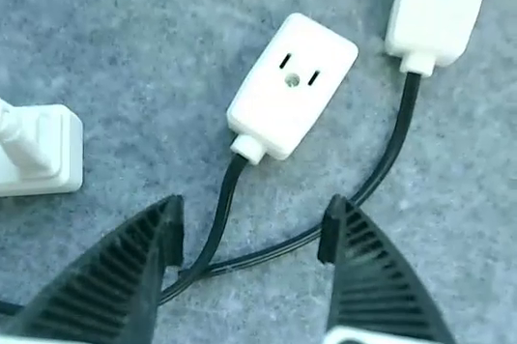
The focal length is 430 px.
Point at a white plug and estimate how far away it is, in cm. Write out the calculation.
Position in the image: (292, 82)
Edge pixels: (243, 155), (327, 29)
Apparent size = √((327 − 243)² + (155 − 29)²) = 151 px
True size ≈ 5.7 cm
Distance = focal length × true size ÷ apparent size = 430 × 5.7 ÷ 151 = 16.2 cm
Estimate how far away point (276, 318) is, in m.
0.157
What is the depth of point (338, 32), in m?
0.185
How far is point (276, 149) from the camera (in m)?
0.156
